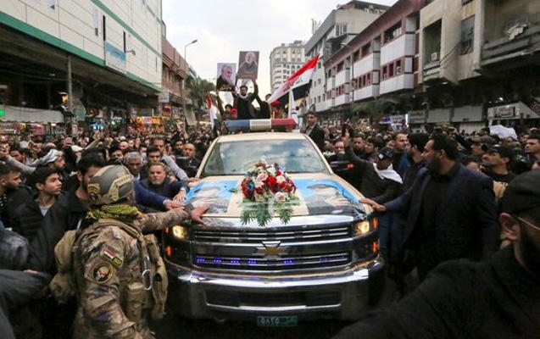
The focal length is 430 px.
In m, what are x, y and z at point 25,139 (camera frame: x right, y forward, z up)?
(-8.99, 15.77, 1.11)

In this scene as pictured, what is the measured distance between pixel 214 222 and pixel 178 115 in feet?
193

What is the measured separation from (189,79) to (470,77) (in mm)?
55123

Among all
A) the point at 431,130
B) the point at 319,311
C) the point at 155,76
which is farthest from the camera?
the point at 155,76

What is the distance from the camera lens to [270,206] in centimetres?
397

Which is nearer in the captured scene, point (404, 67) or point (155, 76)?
point (404, 67)

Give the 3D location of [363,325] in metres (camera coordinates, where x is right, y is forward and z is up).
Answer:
(0.28, 1.29, -0.47)

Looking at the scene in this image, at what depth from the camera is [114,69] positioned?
28.0 m

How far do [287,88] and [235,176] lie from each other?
5399mm

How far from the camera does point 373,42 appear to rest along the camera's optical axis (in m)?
49.0

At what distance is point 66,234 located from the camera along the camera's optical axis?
251 centimetres

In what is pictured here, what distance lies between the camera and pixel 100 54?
2605 cm

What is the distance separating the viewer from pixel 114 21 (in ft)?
99.0

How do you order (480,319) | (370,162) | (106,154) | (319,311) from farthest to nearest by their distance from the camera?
(106,154) → (370,162) → (319,311) → (480,319)

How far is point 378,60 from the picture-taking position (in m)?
48.4

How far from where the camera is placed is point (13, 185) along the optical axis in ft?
13.4

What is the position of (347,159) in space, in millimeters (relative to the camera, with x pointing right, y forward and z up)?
(1273, 7066, 161)

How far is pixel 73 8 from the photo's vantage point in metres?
22.0

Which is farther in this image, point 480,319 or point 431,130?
point 431,130

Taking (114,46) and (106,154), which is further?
(114,46)

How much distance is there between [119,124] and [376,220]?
3942 cm

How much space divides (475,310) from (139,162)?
18.4 feet

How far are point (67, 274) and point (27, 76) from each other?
26.6 meters
